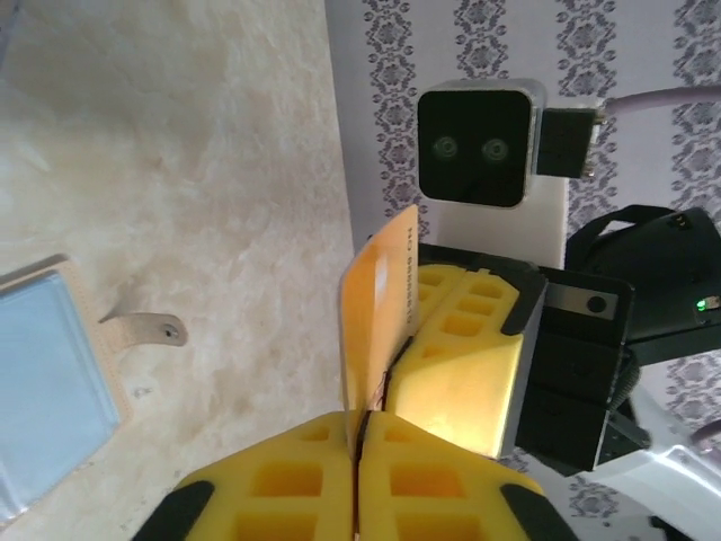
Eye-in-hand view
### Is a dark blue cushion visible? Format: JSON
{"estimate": false}

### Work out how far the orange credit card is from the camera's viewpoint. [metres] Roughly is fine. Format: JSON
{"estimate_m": 0.09}

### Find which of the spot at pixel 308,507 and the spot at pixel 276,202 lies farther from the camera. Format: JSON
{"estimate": "spot at pixel 276,202"}

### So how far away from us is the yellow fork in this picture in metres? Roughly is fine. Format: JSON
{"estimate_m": null}

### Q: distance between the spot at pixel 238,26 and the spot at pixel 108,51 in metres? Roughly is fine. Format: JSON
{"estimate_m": 0.17}

